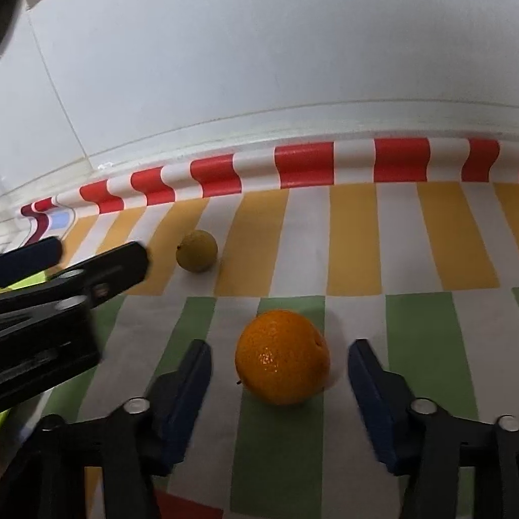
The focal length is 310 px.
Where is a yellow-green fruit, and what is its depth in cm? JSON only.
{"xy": [197, 250], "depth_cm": 18.9}
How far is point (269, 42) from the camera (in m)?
0.185
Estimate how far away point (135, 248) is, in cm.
12.8
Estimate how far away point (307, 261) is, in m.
0.190
